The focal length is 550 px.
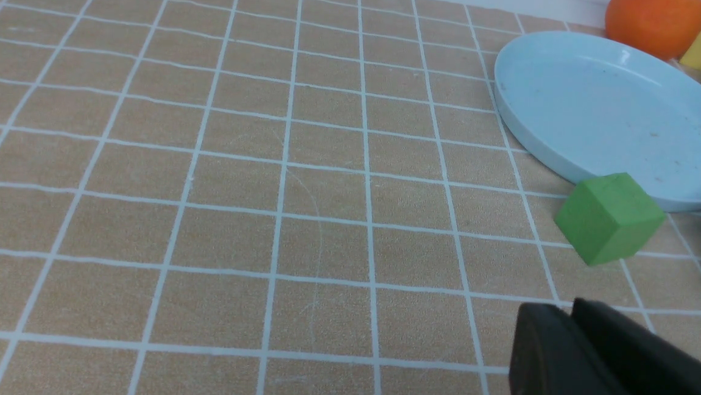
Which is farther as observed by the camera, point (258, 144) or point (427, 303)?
point (258, 144)

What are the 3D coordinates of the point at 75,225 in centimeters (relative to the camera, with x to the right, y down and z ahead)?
(-12.6, 1.3, 25.3)

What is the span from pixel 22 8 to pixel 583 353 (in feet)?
1.289

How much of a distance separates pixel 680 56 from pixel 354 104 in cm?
32.1

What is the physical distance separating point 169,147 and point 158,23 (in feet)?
0.404

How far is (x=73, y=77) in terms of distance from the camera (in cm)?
32.2

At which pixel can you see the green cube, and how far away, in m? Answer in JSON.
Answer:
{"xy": [609, 217], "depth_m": 0.279}

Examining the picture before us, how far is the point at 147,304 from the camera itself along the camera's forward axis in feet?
0.763

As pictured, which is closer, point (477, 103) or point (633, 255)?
point (633, 255)

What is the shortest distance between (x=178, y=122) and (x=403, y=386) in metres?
0.189

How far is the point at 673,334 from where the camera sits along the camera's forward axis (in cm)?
27.5

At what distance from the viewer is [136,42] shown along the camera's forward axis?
356 mm

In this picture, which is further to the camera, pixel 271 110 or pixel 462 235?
pixel 271 110

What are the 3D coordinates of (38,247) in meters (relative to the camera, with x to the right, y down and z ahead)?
(-0.136, 0.022, 0.241)

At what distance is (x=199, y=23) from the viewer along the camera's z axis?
0.385m

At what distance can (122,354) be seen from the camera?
0.710 feet

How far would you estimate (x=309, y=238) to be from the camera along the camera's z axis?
27.3cm

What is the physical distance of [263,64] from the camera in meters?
0.367
